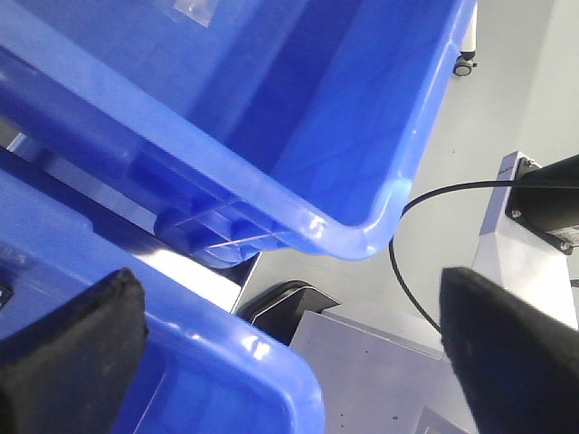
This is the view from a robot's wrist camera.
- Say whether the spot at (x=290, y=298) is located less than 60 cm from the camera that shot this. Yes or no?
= no
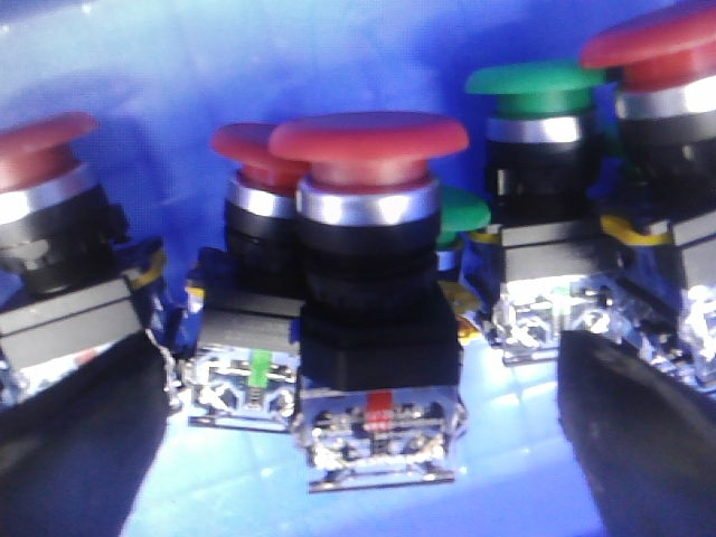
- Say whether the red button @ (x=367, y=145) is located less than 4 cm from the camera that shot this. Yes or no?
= no
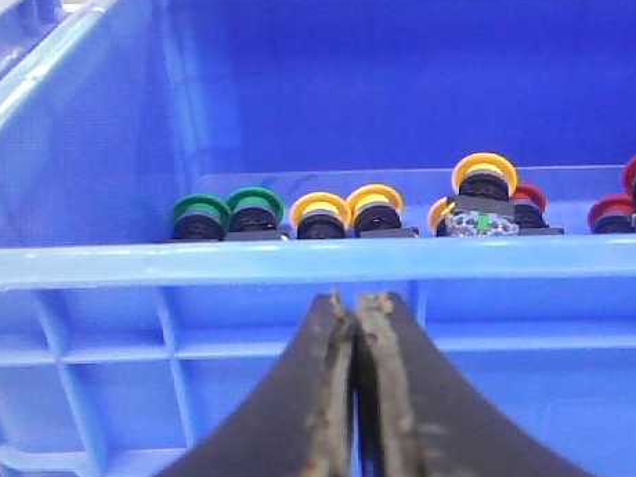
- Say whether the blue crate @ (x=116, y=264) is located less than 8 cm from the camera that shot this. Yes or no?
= no
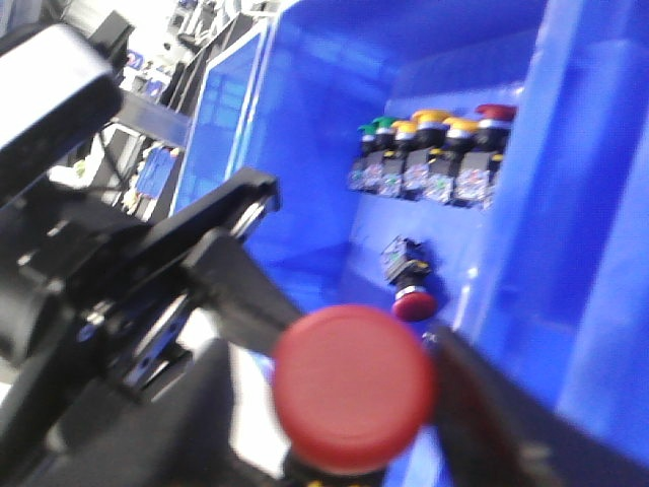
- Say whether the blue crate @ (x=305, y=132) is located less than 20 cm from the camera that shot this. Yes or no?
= no
